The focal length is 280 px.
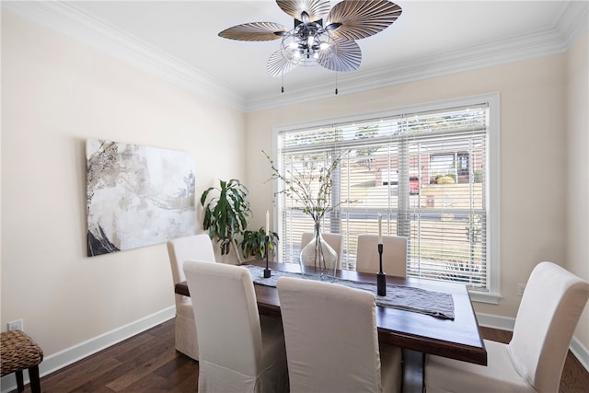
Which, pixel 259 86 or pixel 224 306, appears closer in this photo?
pixel 224 306

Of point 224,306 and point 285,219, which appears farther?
point 285,219

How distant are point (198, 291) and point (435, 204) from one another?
2.55 meters

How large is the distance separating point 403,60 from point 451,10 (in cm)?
81

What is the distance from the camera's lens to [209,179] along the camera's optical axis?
11.9ft

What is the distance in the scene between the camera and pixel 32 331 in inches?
80.7

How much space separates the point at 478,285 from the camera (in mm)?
2846

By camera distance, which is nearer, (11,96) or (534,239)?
(11,96)

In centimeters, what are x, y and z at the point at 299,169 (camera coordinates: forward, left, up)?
(392, -7, 37)

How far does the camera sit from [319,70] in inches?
129

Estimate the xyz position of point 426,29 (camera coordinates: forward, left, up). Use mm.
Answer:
(2471, -1167, 1471)

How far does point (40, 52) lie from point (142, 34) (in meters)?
0.78

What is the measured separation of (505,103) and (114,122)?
370 centimetres

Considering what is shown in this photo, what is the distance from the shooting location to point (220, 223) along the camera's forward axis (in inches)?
133

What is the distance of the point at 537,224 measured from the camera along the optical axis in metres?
2.58

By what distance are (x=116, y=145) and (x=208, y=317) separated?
185 centimetres

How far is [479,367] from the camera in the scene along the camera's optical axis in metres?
1.39

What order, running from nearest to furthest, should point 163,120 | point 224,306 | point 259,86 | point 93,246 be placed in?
1. point 224,306
2. point 93,246
3. point 163,120
4. point 259,86

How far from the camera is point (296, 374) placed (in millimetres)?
1405

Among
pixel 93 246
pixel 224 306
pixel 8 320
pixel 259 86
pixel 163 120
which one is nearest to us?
pixel 224 306

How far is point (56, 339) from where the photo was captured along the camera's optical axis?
218 cm

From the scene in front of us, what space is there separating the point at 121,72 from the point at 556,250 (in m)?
4.32

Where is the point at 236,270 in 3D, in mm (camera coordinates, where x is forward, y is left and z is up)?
(1434, 300, -377)
